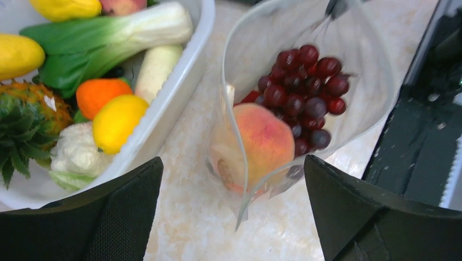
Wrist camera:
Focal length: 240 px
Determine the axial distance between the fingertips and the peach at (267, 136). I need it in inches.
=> Estimated 1.7 in.
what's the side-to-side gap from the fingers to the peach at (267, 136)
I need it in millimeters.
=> Something like 27 mm right.
